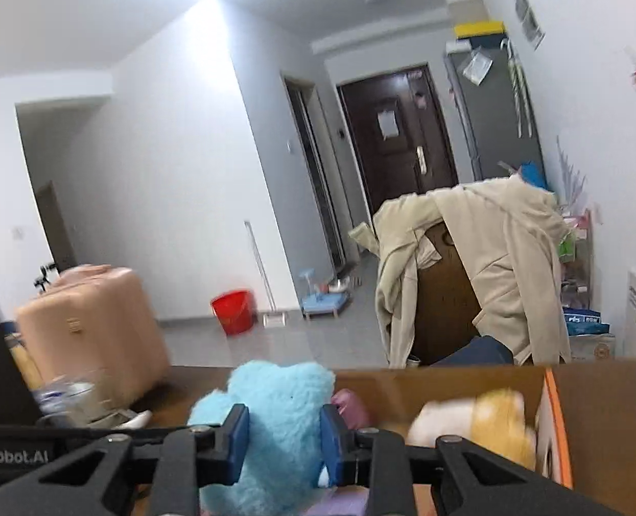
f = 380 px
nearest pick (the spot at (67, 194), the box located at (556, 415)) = box located at (556, 415)
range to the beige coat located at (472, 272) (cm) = 91.9
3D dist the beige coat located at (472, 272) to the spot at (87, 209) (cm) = 392.6
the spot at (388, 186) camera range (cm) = 459.3
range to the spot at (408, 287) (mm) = 979
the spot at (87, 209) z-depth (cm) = 354.8
